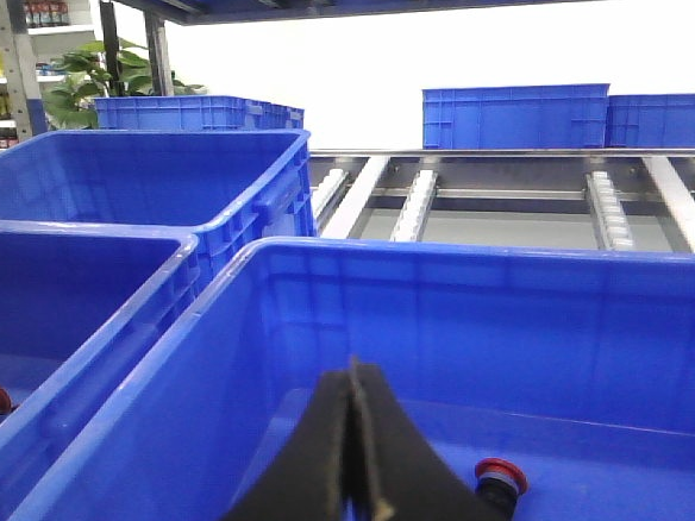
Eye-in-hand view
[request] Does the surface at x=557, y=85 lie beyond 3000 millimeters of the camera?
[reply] No
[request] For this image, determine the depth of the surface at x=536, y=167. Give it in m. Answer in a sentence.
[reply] The range from the camera to the surface at x=536, y=167 is 1.077 meters.
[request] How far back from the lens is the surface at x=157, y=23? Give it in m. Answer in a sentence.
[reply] From where the picture was taken, the surface at x=157, y=23 is about 2.064 meters away.
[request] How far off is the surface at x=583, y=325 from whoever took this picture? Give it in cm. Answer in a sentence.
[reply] The camera is separated from the surface at x=583, y=325 by 46.0 centimeters.
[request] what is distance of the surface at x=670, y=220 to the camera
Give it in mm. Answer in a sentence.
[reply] Seen from the camera, the surface at x=670, y=220 lies at a depth of 845 millimeters.
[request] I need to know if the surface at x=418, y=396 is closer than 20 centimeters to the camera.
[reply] No
